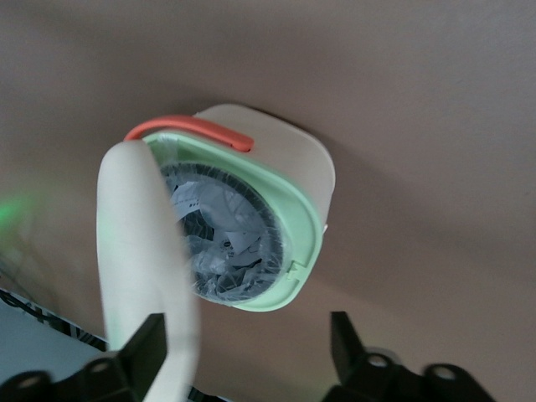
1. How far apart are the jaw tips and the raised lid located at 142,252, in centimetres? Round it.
roughly 10 centimetres
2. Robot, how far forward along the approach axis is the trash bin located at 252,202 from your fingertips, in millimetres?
roughly 112 millimetres
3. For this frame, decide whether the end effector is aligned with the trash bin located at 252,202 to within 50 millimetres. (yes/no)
yes
